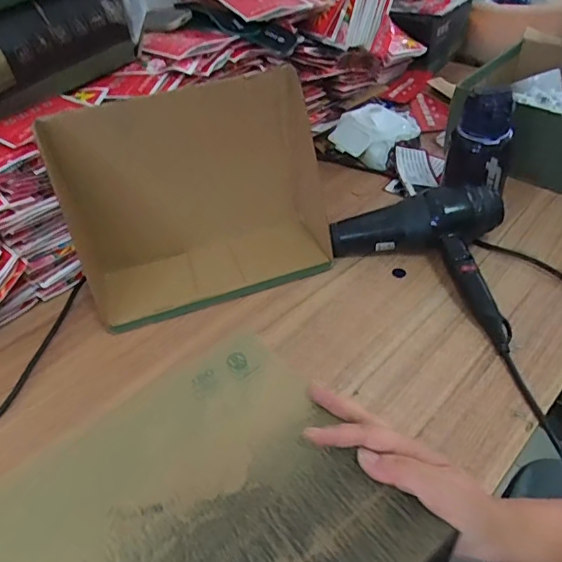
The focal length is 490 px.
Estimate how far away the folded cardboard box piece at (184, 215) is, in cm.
65.2
